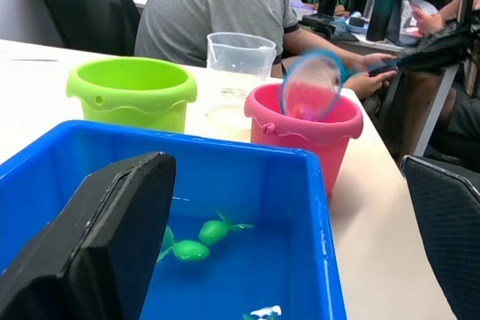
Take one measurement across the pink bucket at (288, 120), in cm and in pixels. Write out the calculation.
True size: about 10.3 cm
Opposite edges: (246, 99), (344, 149)
Apparent size = sqrt((344 - 246)^2 + (149 - 99)^2) = 110 px
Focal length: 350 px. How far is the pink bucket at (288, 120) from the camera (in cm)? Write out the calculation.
Distance from the camera = focal length * true size / apparent size = 350 * 10.3 / 110 = 32.8 cm
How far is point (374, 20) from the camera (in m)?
1.347
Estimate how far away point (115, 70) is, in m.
0.375
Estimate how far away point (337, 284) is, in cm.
16.6
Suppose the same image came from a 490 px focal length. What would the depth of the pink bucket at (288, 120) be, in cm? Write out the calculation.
Distance from the camera = focal length * true size / apparent size = 490 * 10.3 / 110 = 45.9 cm
